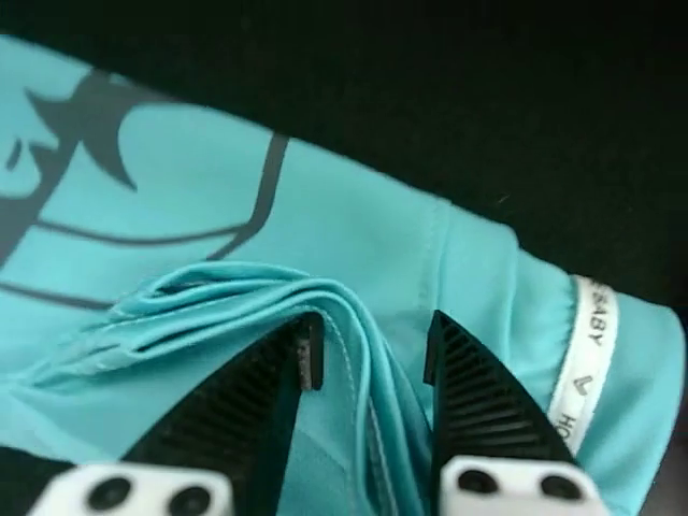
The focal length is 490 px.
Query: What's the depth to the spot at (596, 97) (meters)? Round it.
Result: Around 0.15 meters.
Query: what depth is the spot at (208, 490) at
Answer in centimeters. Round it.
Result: Estimated at 7 centimeters.
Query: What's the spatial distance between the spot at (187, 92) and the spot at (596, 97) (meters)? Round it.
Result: Looks like 0.13 meters.
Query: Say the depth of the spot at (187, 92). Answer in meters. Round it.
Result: Its depth is about 0.15 meters.
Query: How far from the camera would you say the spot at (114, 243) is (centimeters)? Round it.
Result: Roughly 14 centimeters from the viewpoint.
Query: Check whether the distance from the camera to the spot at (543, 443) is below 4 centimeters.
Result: Nope.
